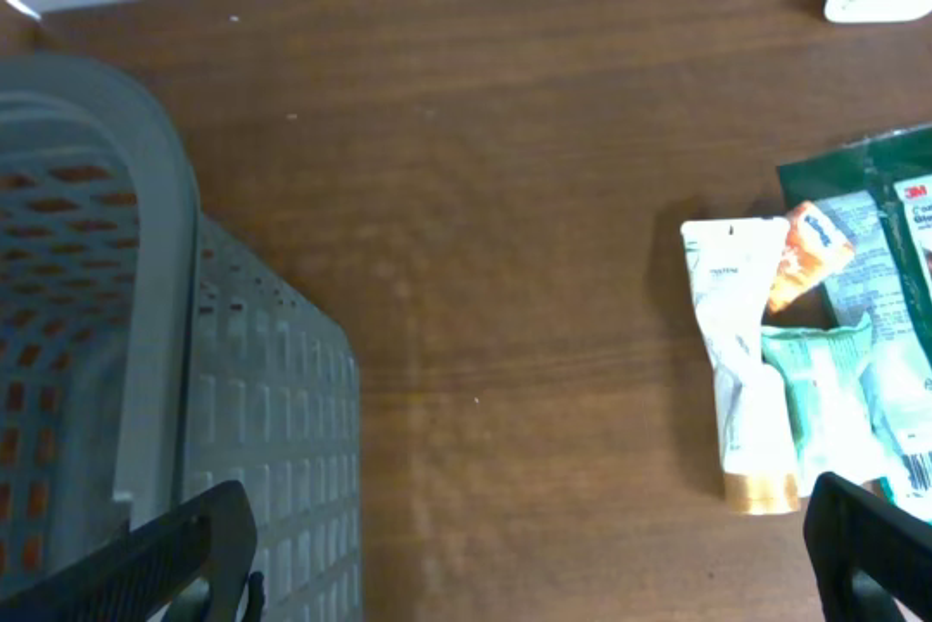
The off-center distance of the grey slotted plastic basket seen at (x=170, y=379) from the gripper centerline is 4.2 in left.
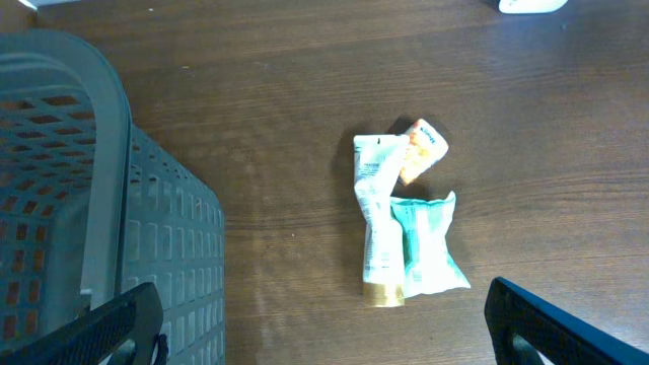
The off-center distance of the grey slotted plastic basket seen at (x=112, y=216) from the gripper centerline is 4.2 in left.
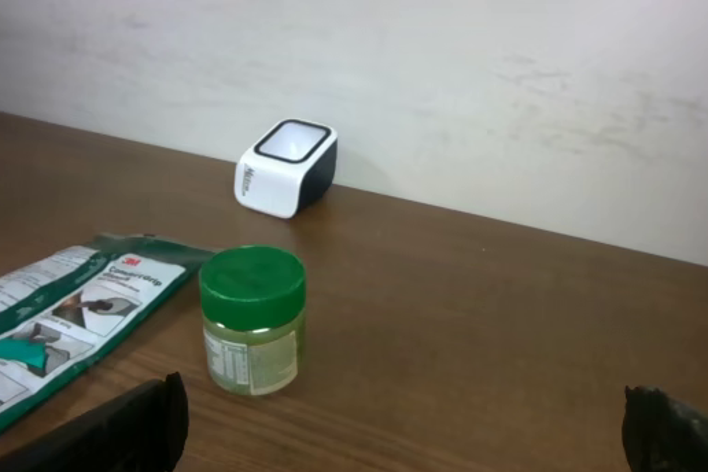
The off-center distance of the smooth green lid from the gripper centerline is 3.6 in left.
